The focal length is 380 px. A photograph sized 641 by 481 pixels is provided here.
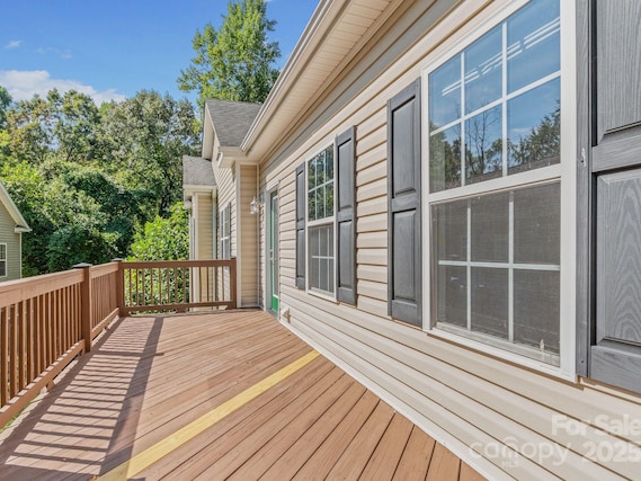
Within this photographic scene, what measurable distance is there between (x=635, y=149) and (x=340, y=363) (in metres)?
2.72

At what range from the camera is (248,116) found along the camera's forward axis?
8875 mm

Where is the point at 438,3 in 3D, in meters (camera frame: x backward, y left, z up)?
(-2.16, -0.67, 1.34)

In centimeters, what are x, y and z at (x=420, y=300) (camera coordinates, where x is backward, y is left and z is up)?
(-224, -59, -35)

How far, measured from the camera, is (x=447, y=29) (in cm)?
208

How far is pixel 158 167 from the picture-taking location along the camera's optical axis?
21.4 meters

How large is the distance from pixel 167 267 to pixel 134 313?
3.39ft

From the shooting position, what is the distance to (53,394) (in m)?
2.79

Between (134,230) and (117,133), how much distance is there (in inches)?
285

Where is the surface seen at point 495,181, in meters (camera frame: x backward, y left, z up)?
(-1.77, -0.80, 0.27)

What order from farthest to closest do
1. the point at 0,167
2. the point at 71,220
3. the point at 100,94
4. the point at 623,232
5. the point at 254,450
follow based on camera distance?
the point at 100,94, the point at 0,167, the point at 71,220, the point at 254,450, the point at 623,232

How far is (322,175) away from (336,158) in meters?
0.46

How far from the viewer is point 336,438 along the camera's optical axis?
2.15 metres

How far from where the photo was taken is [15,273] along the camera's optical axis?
15.2m

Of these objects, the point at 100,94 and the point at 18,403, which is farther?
the point at 100,94

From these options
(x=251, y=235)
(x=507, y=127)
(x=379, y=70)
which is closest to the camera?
(x=507, y=127)

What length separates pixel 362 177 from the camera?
3041 millimetres

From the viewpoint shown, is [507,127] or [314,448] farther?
[314,448]

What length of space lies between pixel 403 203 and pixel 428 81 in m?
0.72

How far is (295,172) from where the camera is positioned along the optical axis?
189 inches

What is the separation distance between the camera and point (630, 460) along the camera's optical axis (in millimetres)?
1268

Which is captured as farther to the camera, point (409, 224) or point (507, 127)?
point (409, 224)

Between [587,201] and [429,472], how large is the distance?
1.39 m
